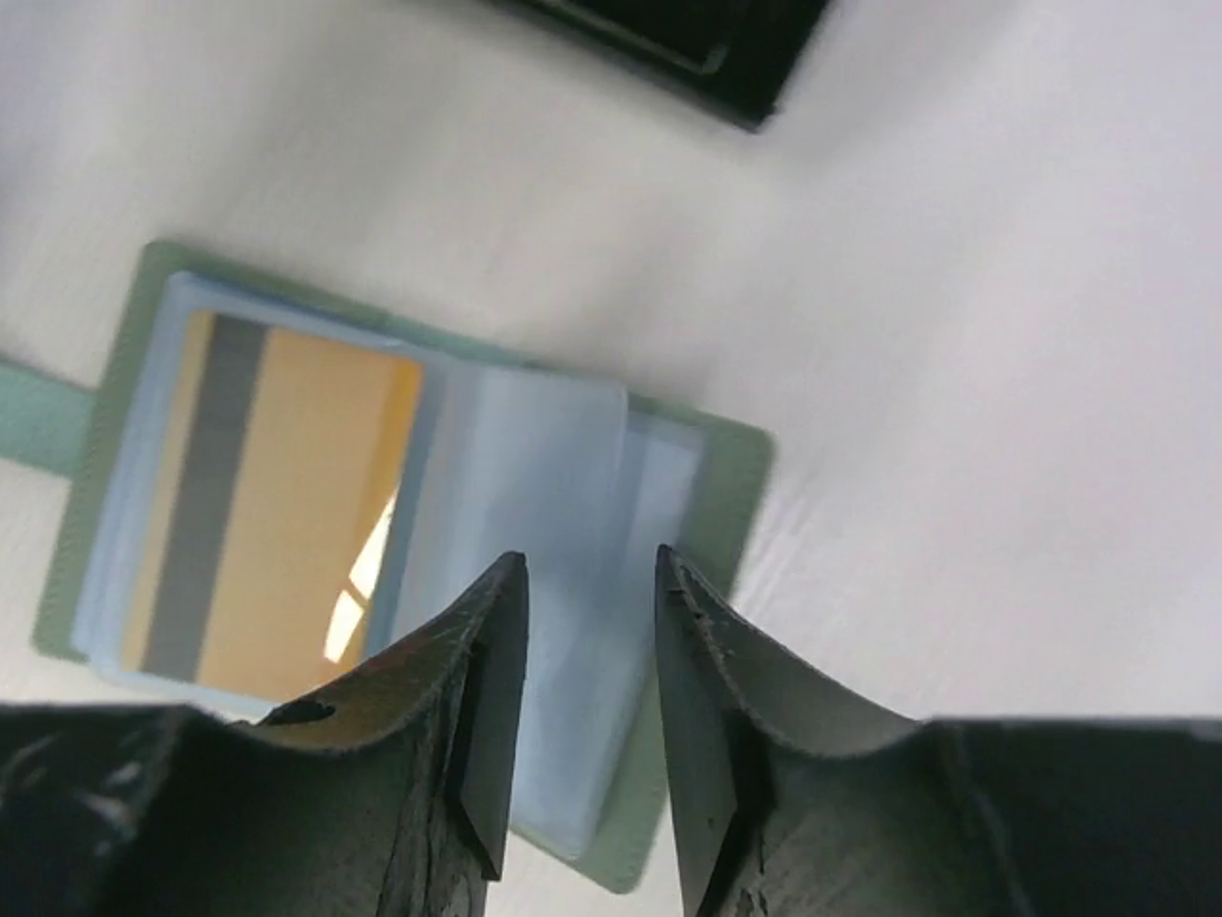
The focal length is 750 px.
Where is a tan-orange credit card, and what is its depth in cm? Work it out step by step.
Pixel: (291, 421)
Opposite edges: (229, 690), (310, 334)
Size in pixels = sqrt((310 - 229)**2 + (690 - 334)**2) = 365 px
Actual size ~ 8.6 cm
Distance = focal length * actual size / size in pixels = 750 * 8.6 / 365 = 17.7 cm
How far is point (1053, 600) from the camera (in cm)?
19.2
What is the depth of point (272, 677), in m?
0.176
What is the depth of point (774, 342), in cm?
18.5
